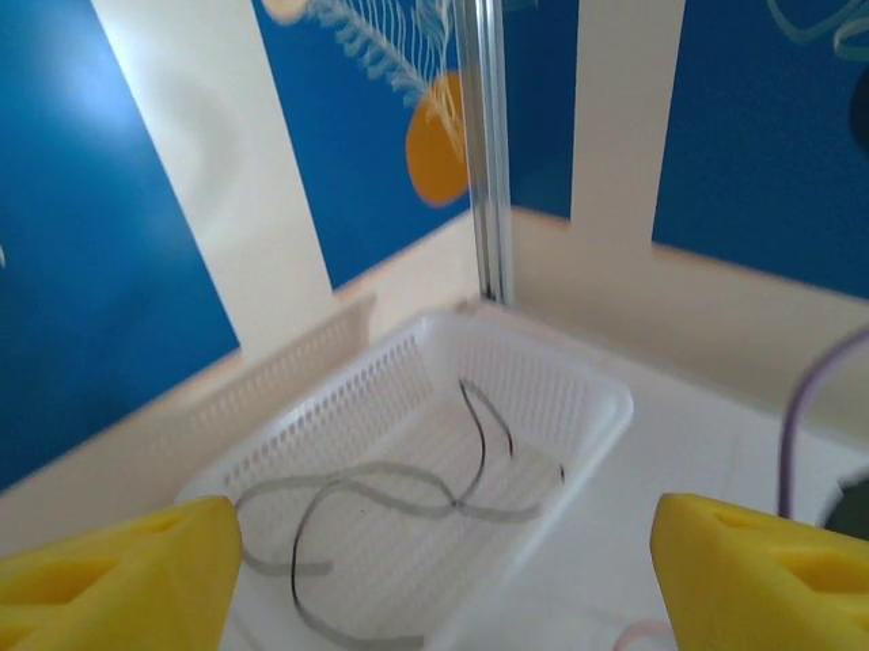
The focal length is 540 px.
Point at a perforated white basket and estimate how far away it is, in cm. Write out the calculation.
Pixel: (405, 575)
Endpoints: (236, 626), (584, 363)
Span in pixels = √((584 - 236)² + (626 - 363)²) = 436 px
Physical span ≈ 36.0 cm
Depth = focal length · physical span / span in pixels = 540 · 36.0 / 436 = 44.6 cm
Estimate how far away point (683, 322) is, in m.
0.663
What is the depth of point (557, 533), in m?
0.493
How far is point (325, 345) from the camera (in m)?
0.652
